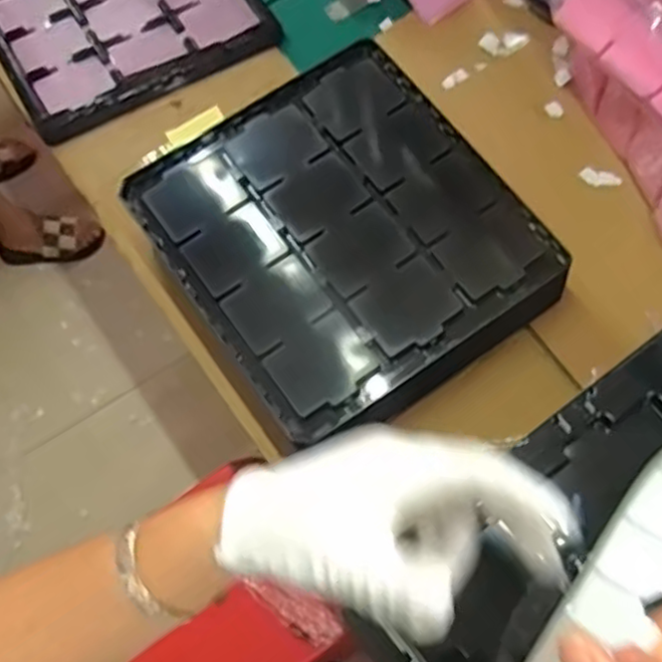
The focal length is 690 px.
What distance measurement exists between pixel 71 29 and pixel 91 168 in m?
0.247

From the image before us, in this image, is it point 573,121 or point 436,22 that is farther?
point 436,22

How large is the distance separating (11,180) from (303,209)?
158.4 centimetres

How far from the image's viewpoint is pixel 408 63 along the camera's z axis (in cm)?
100.4

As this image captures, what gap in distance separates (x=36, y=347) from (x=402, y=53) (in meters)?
1.295

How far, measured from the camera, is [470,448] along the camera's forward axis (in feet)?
0.984

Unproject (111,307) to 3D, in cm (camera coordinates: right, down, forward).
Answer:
(-55.4, -4.6, 192.9)

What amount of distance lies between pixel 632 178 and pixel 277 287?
1.538ft

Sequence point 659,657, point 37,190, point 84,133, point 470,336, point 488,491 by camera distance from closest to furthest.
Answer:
point 659,657 → point 488,491 → point 470,336 → point 84,133 → point 37,190

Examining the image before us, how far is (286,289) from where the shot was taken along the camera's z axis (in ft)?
2.487

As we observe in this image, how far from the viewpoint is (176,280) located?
800 millimetres

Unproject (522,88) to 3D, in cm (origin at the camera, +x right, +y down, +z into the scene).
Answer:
(26.1, -31.9, 95.1)

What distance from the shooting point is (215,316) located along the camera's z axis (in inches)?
30.09

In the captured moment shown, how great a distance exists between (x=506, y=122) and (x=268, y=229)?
36.4 centimetres

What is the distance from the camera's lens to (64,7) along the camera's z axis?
113.9 centimetres

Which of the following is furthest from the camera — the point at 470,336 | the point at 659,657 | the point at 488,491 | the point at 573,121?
the point at 573,121

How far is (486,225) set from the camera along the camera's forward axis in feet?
2.464

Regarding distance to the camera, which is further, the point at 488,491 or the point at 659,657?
the point at 488,491

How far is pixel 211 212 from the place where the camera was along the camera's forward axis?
81.2 cm

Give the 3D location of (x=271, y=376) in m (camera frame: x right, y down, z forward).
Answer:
(-0.057, 0.049, 0.721)

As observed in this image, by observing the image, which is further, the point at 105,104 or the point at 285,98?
the point at 105,104

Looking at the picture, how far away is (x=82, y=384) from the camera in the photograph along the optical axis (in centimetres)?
178.5

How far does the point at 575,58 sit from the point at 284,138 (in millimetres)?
412
